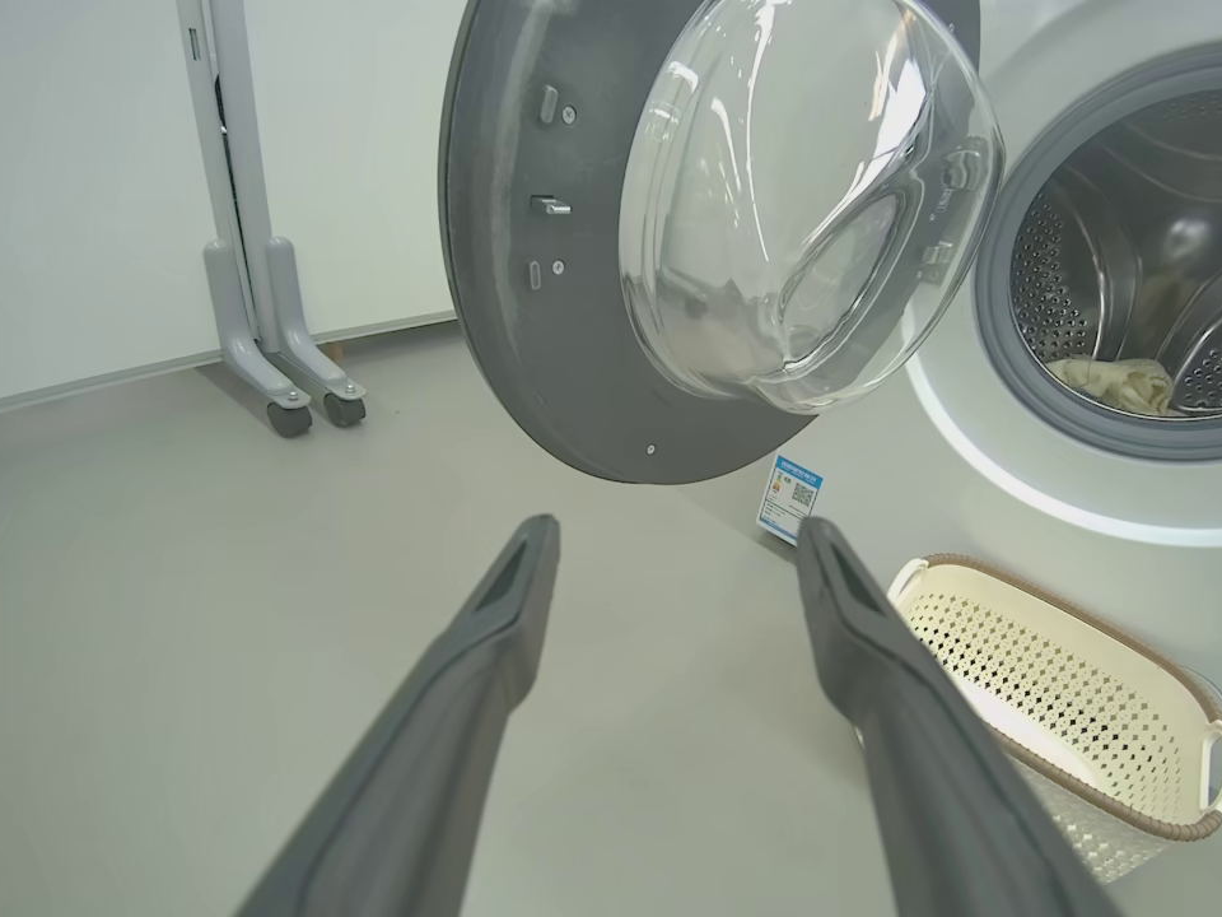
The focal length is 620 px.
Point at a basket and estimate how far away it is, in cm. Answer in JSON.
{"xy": [1101, 717], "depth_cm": 62.0}
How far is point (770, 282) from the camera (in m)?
0.338
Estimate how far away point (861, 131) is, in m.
0.334
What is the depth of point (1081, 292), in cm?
66.5
